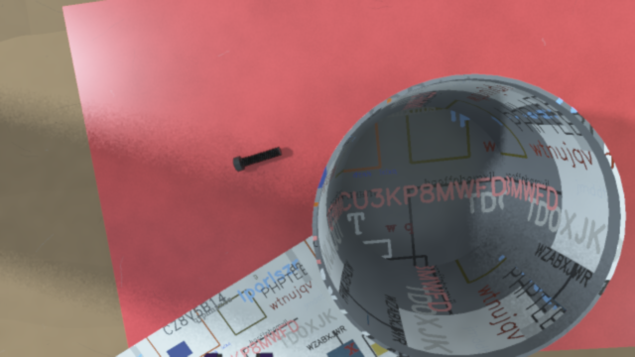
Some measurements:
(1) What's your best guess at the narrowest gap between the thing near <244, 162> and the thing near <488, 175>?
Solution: approximately 30 millimetres
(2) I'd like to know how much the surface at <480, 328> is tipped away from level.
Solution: approximately 87°
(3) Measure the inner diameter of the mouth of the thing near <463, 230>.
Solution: approximately 95 millimetres
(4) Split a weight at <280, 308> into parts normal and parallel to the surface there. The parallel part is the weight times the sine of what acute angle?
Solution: approximately 0°
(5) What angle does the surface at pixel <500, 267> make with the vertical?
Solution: approximately 7°
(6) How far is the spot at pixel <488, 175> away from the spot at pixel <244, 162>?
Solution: approximately 121 millimetres
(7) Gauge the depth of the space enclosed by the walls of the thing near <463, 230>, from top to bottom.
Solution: approximately 71 millimetres
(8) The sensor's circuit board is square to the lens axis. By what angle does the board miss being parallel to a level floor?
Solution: approximately 10°
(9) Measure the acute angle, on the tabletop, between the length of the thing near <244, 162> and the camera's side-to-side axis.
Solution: approximately 17°
